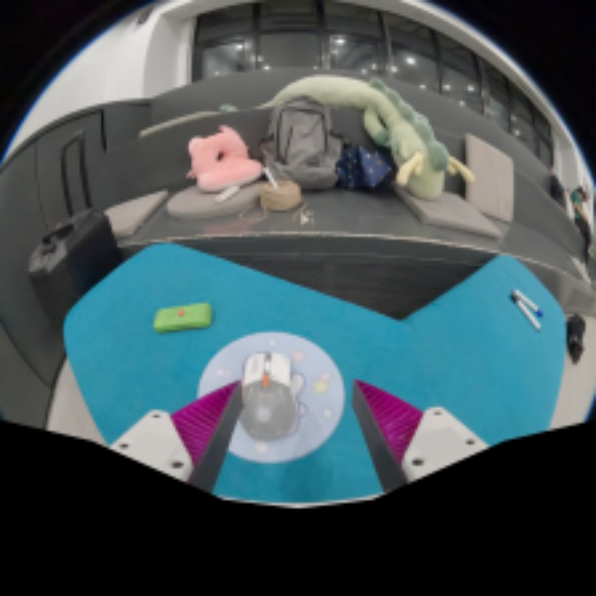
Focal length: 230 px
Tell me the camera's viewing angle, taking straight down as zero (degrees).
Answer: 48 deg.
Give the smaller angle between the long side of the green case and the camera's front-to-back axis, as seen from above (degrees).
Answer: 80 deg.
